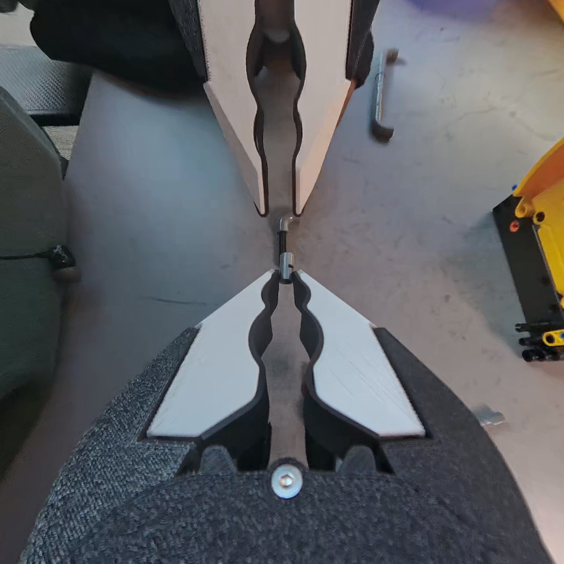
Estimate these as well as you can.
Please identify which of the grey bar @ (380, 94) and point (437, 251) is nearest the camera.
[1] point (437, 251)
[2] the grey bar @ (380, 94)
1
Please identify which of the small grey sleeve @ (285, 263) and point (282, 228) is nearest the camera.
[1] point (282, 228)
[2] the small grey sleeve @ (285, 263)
2
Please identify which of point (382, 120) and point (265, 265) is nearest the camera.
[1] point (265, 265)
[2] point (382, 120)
1
